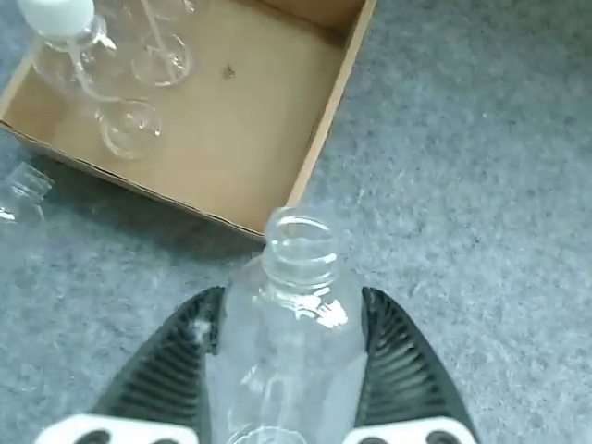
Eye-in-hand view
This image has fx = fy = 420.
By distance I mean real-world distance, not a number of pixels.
The estimated distance from the spot at [477, 414] to the spot at [500, 313] is 6 centimeters.
The distance from the camera to the spot at [243, 78] is 26 centimeters.
The camera sees the spot at [367, 35] at a depth of 28 centimeters.
The range from the camera to the spot at [477, 414] is 24 centimeters.
From the spot at [391, 133] to the spot at [452, 157] it is 4 centimeters.
